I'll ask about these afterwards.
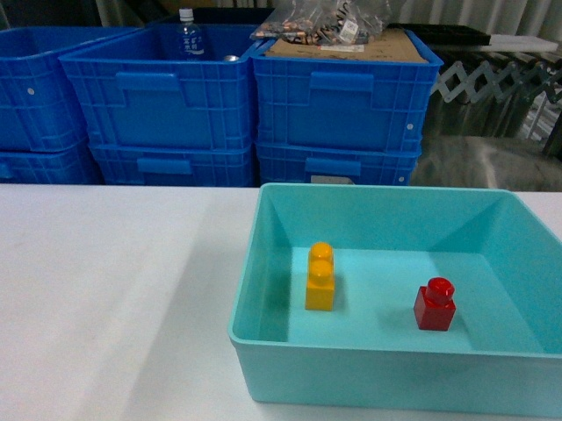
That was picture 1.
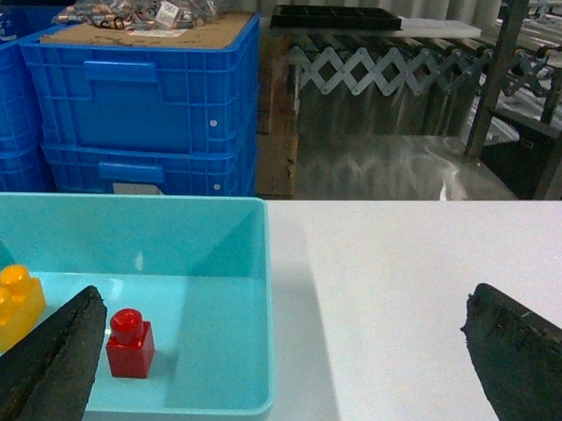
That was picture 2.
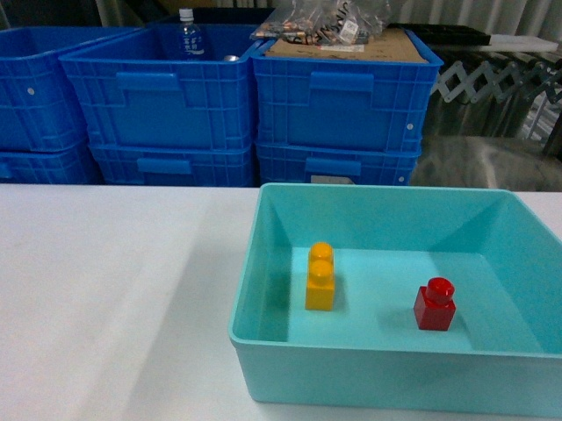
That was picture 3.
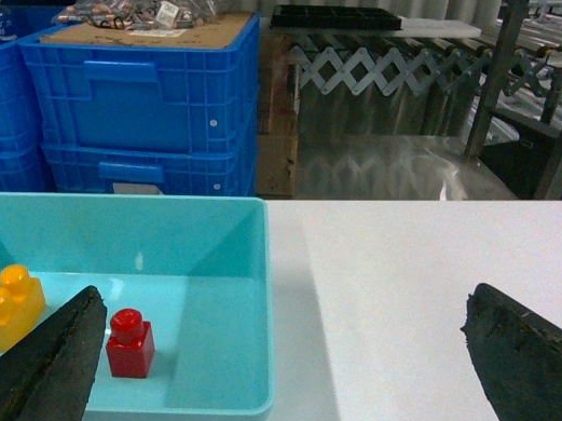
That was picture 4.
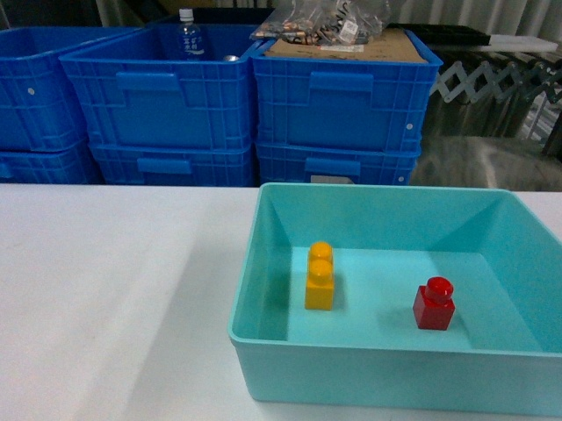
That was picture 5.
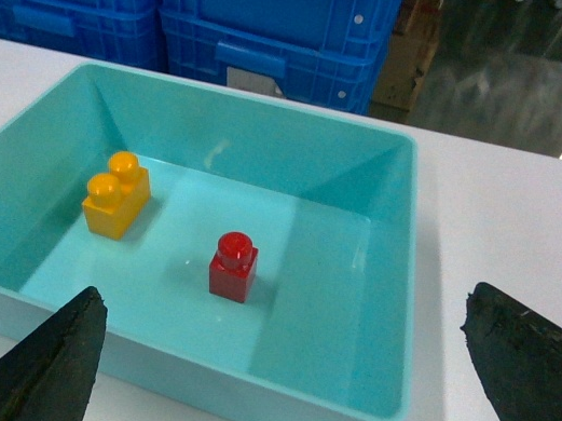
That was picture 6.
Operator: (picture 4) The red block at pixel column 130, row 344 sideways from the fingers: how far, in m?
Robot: 0.102 metres left
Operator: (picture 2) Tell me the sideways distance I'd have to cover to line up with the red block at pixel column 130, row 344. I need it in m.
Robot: 0.102 metres left
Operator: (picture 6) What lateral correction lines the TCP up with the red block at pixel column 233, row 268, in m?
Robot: 0.018 metres left
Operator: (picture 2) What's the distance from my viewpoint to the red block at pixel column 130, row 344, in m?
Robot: 0.353 metres
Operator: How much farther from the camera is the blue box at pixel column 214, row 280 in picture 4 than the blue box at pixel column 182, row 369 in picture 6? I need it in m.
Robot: 0.249 metres
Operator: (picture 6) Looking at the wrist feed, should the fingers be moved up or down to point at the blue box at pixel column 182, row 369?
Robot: down
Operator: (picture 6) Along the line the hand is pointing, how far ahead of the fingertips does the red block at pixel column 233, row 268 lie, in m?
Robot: 0.177 metres
